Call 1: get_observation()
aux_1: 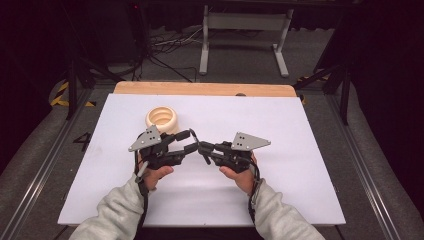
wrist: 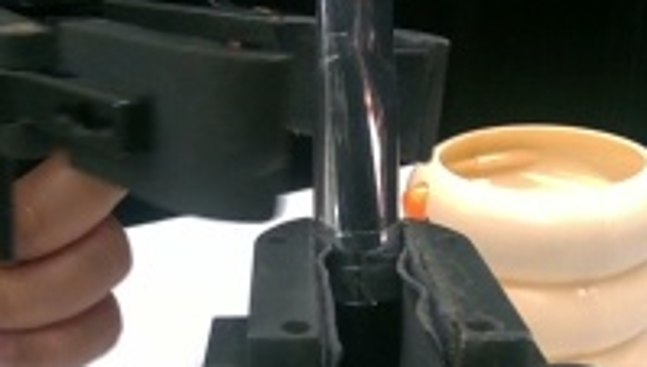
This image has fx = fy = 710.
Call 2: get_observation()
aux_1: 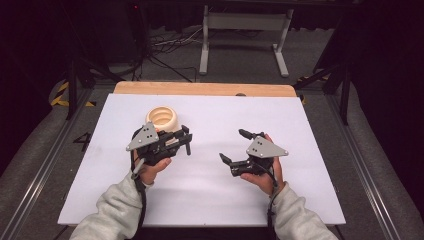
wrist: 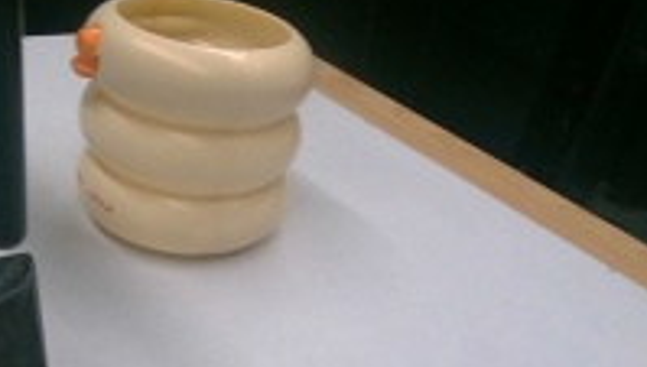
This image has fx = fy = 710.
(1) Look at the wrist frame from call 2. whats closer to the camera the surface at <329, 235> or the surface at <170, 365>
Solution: The surface at <170, 365>
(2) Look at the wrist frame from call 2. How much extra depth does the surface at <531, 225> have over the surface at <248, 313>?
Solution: 5.2 inches
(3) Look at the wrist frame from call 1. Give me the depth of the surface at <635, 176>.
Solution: 10.0 inches
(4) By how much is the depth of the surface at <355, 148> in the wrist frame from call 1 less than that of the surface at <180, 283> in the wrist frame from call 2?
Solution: 8.3 inches
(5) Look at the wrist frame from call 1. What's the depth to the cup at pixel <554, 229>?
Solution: 9.4 inches
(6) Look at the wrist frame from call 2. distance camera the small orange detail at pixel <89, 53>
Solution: 11.4 inches
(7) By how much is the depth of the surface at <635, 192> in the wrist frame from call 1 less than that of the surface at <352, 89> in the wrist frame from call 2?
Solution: 15.5 inches
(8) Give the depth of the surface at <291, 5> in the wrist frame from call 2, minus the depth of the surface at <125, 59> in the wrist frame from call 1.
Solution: 51.9 inches
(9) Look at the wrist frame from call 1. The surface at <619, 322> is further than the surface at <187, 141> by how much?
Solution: 6.2 inches
